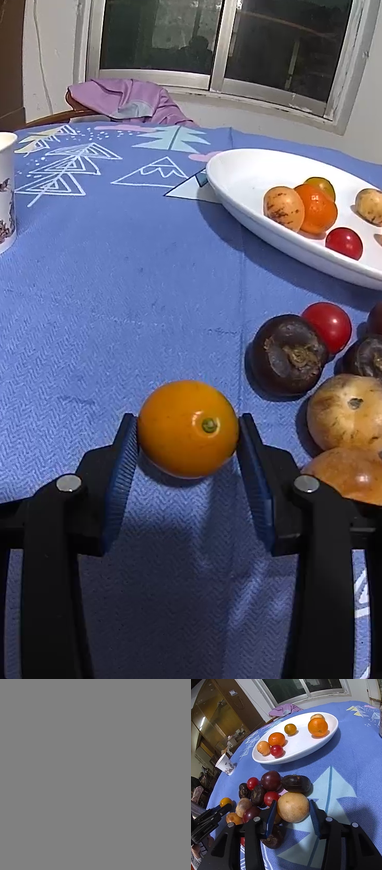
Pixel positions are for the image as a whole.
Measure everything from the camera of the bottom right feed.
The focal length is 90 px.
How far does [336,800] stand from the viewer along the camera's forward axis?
10.7 cm

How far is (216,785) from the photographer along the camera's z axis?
37.5 centimetres

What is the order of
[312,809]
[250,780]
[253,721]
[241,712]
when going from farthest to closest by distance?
[253,721]
[241,712]
[250,780]
[312,809]

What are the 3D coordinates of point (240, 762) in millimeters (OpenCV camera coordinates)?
(-212, -58, 373)

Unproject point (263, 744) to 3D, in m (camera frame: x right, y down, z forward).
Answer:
(-0.061, -0.079, 0.228)

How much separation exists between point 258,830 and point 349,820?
0.349 ft

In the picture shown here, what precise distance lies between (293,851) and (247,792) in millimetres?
149

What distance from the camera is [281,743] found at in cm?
23.0

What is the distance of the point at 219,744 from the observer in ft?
4.746

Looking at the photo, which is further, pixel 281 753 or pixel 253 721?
pixel 253 721

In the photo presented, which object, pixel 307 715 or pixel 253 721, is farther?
pixel 253 721

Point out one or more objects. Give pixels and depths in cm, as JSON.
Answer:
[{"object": "pale yellow round fruit", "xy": [293, 806], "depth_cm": 10.5}, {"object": "white oval plate", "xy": [334, 721], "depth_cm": 17.3}]

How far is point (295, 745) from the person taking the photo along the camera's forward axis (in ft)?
0.727

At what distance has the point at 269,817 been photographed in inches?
3.21

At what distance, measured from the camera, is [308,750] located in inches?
5.70

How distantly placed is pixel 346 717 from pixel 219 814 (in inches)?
18.10

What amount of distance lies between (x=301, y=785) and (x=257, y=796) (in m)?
0.084

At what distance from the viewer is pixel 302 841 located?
0.317 ft
